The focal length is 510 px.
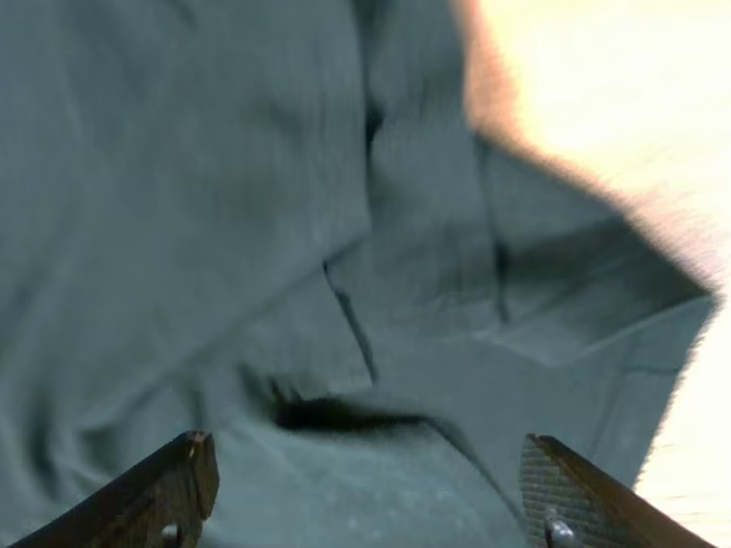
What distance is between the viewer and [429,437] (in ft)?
0.748

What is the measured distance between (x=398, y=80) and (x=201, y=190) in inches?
3.82

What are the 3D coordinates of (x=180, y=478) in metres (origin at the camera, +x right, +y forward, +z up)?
(-0.030, 0.082, -0.033)

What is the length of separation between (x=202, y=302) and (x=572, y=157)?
0.170 m

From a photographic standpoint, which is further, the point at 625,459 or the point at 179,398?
the point at 179,398

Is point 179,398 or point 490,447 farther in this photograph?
point 179,398

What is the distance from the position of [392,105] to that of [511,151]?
46 millimetres

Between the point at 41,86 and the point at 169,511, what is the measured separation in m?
0.223

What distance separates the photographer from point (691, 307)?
17.9 centimetres

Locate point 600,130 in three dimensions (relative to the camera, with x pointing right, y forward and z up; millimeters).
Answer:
(79, 169, 48)

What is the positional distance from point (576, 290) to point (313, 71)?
0.128 meters

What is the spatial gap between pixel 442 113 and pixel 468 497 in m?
0.169

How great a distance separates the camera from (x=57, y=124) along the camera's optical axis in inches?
9.06

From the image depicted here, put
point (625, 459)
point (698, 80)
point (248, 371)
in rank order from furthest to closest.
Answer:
1. point (248, 371)
2. point (625, 459)
3. point (698, 80)

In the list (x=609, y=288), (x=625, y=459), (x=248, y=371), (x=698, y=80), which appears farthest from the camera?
(x=248, y=371)

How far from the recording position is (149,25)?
20.2 cm

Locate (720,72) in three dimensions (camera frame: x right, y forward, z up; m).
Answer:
(0.110, 0.155, 0.062)

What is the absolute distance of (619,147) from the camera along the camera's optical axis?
16.9 centimetres

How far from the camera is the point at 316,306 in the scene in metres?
0.223

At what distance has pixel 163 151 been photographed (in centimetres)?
21.9

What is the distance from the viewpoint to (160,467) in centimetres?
7.5

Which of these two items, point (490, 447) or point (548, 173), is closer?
point (548, 173)

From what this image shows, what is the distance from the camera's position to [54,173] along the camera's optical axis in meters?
0.240
